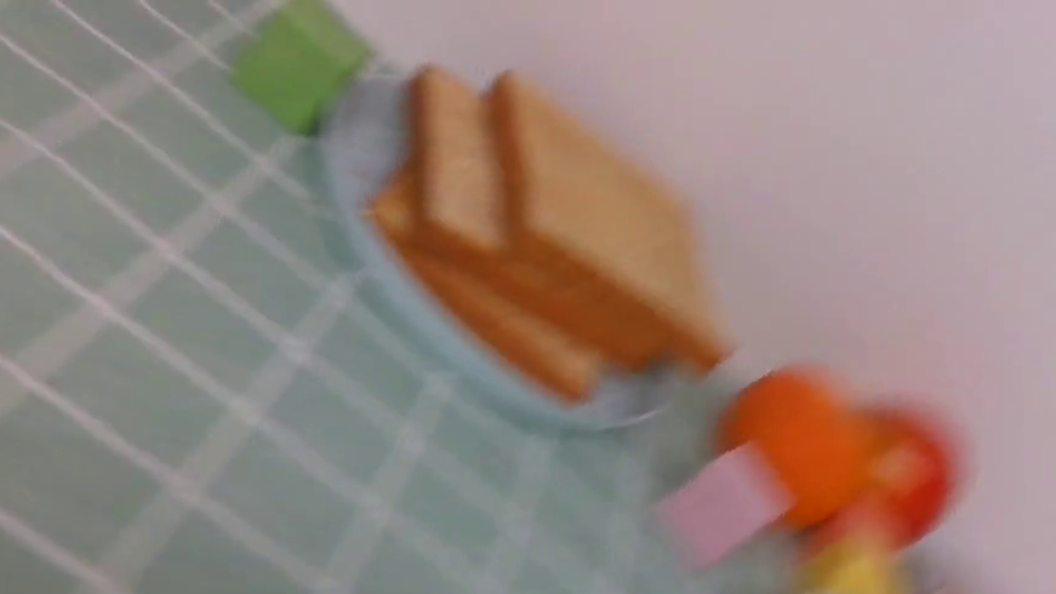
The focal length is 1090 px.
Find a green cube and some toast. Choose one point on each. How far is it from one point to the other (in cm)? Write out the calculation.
Green cube: pixel (303, 56), depth ~ 42.1 cm
Toast: pixel (557, 361), depth ~ 43.6 cm
Gap in the image plane ~ 15.0 cm
Depth gap = 43.6 - 42.1 = 1.5 cm
Distance = sqrt(gap in the image plane**2 + depth gap**2) = sqrt(15.0**2 + 1.5**2) = 15.1 cm
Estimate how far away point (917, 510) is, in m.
0.562
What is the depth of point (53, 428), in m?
0.268
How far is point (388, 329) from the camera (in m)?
0.395
